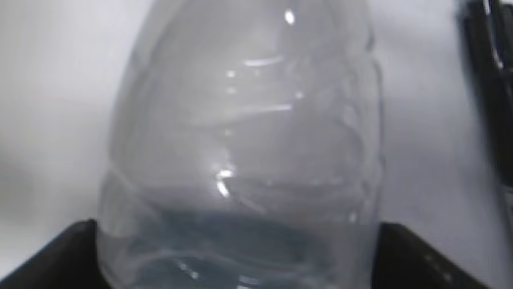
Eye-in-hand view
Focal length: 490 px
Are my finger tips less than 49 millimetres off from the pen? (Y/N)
N.
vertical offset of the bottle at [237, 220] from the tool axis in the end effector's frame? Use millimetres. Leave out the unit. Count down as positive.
-5
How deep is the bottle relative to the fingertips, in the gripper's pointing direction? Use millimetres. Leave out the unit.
16
